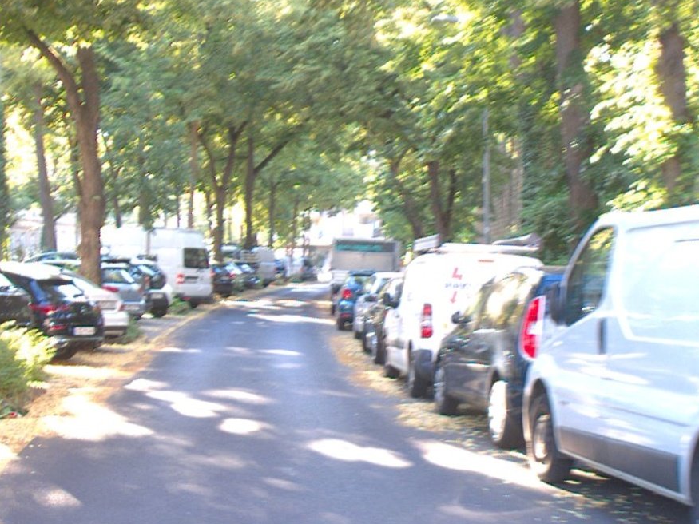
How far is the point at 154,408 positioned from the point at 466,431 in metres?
3.95

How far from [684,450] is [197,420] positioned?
7446mm

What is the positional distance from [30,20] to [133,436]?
1027 cm

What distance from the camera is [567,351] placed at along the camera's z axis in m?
9.39

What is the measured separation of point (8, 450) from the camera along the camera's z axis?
11665 millimetres

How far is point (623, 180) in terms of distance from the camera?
2316 centimetres

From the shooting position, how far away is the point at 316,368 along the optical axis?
69.0 feet

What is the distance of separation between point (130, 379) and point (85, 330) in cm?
141

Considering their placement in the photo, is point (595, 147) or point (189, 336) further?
point (189, 336)

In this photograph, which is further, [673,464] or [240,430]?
[240,430]

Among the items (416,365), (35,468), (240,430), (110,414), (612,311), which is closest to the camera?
(612,311)

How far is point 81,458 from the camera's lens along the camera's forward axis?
11.2m

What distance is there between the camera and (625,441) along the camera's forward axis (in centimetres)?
820

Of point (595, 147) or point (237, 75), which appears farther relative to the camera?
point (237, 75)

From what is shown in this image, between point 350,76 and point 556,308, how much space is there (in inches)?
1363

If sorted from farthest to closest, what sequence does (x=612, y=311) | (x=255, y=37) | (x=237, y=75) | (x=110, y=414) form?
(x=237, y=75), (x=255, y=37), (x=110, y=414), (x=612, y=311)

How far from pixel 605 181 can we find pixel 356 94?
65.3 ft

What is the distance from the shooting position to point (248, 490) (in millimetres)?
9335

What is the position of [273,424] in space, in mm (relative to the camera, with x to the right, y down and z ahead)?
(-788, 1612, 13415)

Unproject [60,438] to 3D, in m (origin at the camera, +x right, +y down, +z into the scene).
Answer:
(-2.74, 1.60, 12.30)

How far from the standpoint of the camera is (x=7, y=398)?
13469 millimetres

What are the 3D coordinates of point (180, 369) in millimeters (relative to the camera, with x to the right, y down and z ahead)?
(-2736, 1660, 20949)

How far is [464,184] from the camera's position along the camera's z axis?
4848 cm
